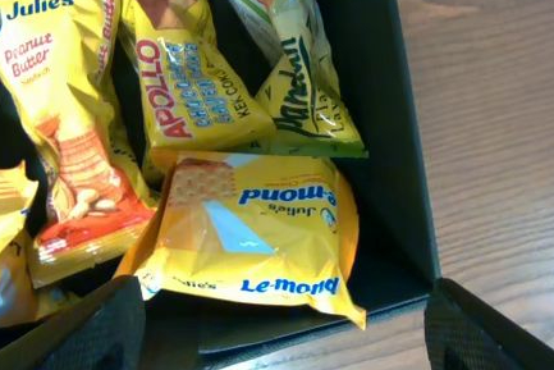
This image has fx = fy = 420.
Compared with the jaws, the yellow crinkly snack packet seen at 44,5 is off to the left.
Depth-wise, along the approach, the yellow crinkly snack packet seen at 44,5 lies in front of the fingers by 8.0 cm.
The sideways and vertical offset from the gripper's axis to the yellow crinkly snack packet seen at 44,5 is 8.2 cm to the left and 5.5 cm up.
